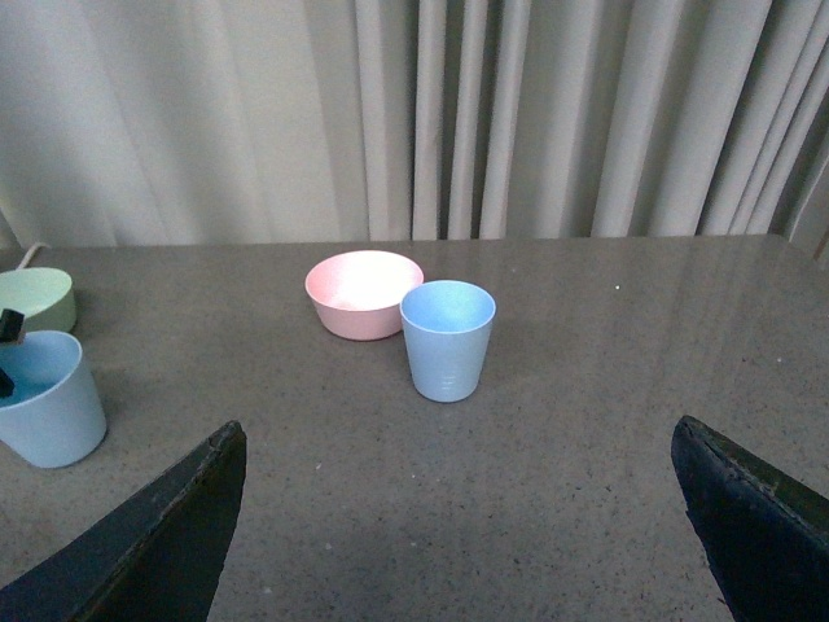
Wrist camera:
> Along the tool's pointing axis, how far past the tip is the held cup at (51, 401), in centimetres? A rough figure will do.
21
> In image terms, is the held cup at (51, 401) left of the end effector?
Yes.
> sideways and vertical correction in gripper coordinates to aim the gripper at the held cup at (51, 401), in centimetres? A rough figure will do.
left by 27; down by 16
